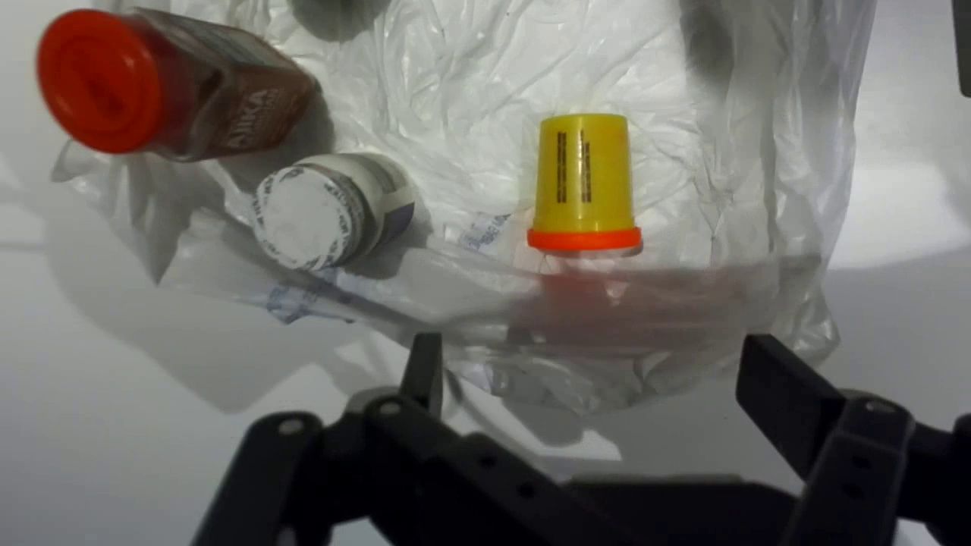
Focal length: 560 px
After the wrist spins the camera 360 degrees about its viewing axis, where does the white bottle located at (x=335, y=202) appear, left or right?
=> left
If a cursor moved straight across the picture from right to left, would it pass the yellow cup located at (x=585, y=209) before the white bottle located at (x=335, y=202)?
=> yes
